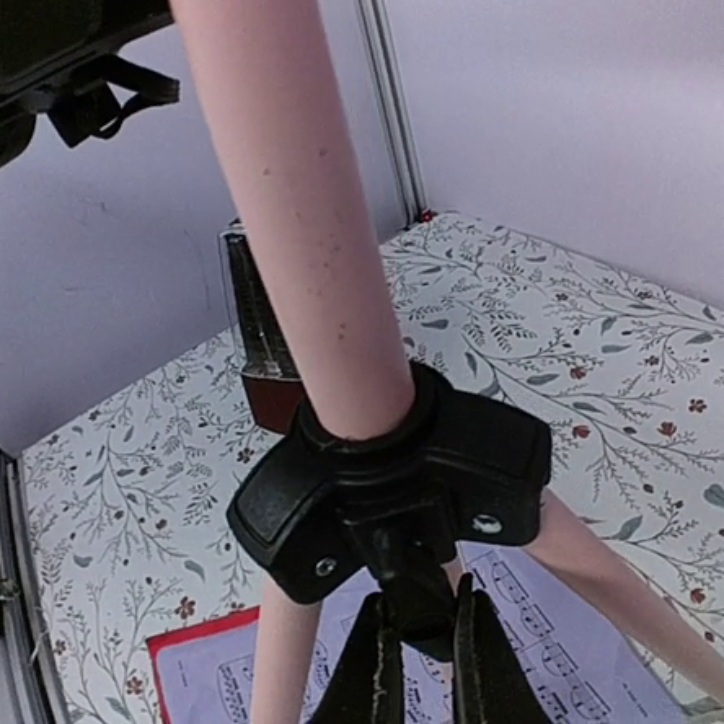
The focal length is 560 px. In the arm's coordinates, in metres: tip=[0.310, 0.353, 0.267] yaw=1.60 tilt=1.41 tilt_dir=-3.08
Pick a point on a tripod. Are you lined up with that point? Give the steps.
Tripod: pixel (245, 7)
Spot straight below the gripper: (427, 614)
Offset right in the picture ≈ 0.000 m
Offset up in the picture ≈ 0.018 m
Picture right, in the arm's axes = (cos(yaw), sin(yaw)) = (cos(1.60), sin(1.60)) = (-0.029, 1.000)
Picture up, in the arm's axes = (-sin(yaw), cos(yaw)) = (-1.000, -0.029)
Move = offset right · picture right + offset up · picture up = 0.000 · (-0.029, 1.000) + 0.018 · (-1.000, -0.029) = (-0.018, -0.001) m
Target = tip + move = (0.310, 0.353) + (-0.018, -0.001) = (0.292, 0.352) m
Length of the move = √((-0.018)² + (-0.001)²) = 0.018 m
Lined up (within 0.02 m)? 0.018 < 0.02, so yes
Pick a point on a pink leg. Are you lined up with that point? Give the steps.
Pink leg: pixel (568, 548)
Spot straight below the gripper: (427, 614)
Offset right in the picture ≈ 0.028 m
Offset up in the picture ≈ 0.015 m
Picture right, in the arm's axes = (cos(yaw), sin(yaw)) = (cos(1.60), sin(1.60)) = (-0.029, 1.000)
Picture up, in the arm's axes = (-sin(yaw), cos(yaw)) = (-1.000, -0.029)
Move = offset right · picture right + offset up · picture up = 0.028 · (-0.029, 1.000) + 0.015 · (-1.000, -0.029) = (-0.016, 0.028) m
Target = tip + move = (0.310, 0.353) + (-0.016, 0.028) = (0.294, 0.381) m
Length of the move = √((-0.016)² + 0.028²) = 0.032 m
Lined up (within 0.02 m)? 0.032 ≥ 0.02, so no
